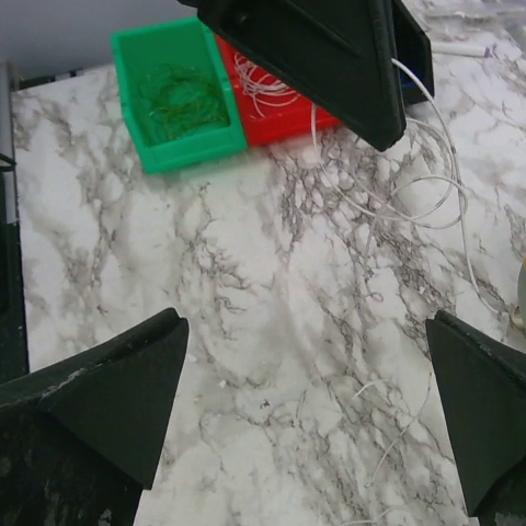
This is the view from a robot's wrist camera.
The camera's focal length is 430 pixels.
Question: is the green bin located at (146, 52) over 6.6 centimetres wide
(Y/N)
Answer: Y

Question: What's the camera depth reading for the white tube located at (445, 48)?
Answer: Around 61.4 centimetres

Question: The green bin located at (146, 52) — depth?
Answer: Around 53.4 centimetres

